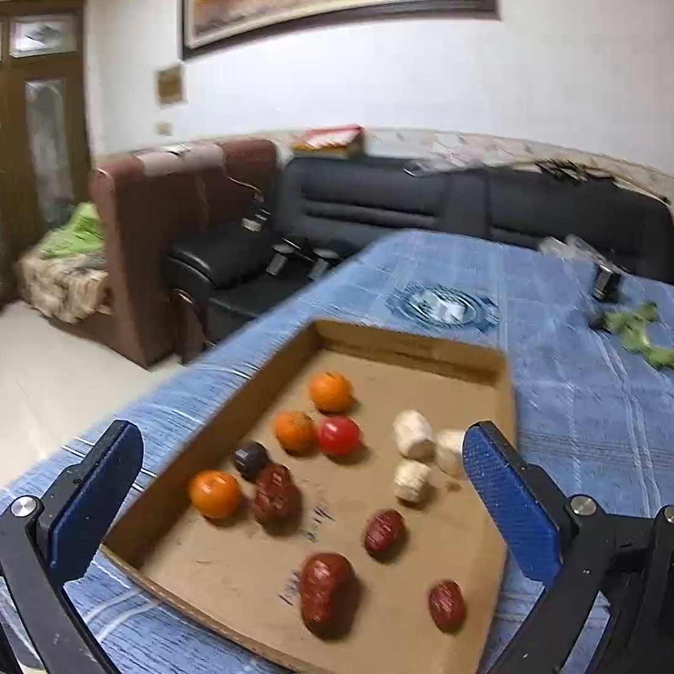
Does the red tomato at 337,432 measure wider than 6 cm across?
no
Distance from camera: which is greater, the cardboard tray at 231,577 or the red tomato at 337,432?
red tomato
